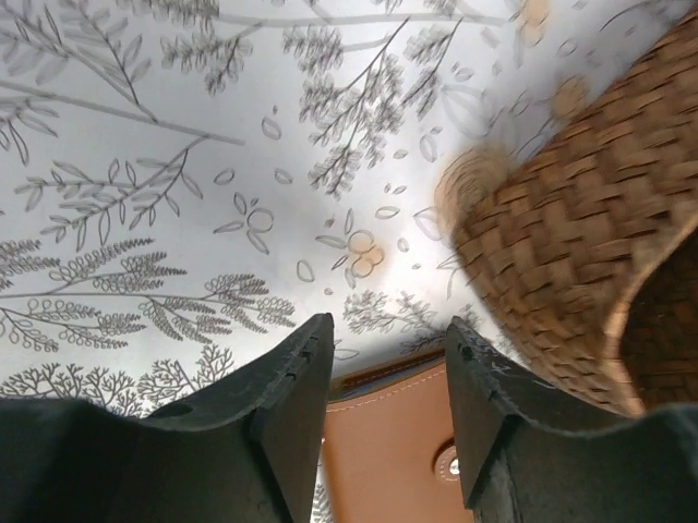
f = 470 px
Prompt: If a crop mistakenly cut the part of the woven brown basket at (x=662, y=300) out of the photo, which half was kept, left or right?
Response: left

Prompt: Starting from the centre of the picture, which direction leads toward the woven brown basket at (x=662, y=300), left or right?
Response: right

